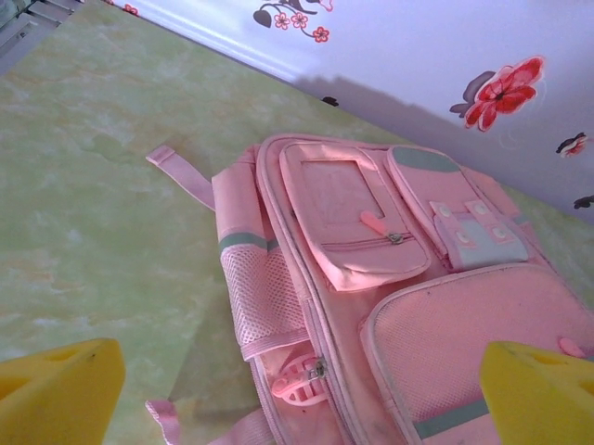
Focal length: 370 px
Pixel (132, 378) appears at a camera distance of 0.260 m.
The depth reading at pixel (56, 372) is 0.072 m.
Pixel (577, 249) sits 0.577 m from the camera.
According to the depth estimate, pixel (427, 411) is 0.240 m from the camera.
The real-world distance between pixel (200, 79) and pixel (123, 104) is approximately 0.103 m.
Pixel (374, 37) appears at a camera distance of 0.451 m.
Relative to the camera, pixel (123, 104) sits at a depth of 0.382 m.
